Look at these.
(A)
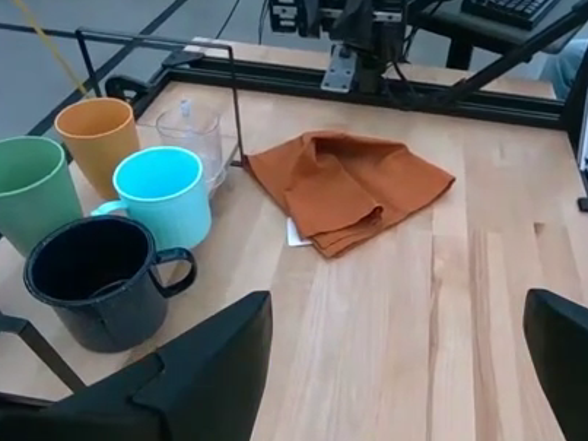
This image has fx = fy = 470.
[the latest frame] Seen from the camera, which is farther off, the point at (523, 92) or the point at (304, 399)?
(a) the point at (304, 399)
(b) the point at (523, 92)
(b) the point at (523, 92)
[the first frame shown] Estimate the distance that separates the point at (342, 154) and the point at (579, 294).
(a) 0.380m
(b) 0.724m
(a) 0.380m
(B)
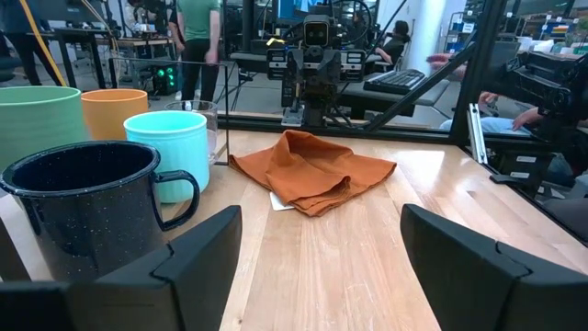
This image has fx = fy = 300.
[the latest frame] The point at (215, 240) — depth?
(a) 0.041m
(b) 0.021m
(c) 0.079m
(c) 0.079m
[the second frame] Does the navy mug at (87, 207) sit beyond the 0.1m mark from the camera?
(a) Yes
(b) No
(a) Yes
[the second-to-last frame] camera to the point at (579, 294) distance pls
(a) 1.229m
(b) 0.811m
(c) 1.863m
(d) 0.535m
(d) 0.535m
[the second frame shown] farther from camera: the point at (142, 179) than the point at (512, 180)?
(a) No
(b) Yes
(a) No
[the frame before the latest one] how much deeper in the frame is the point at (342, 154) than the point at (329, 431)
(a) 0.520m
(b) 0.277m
(b) 0.277m
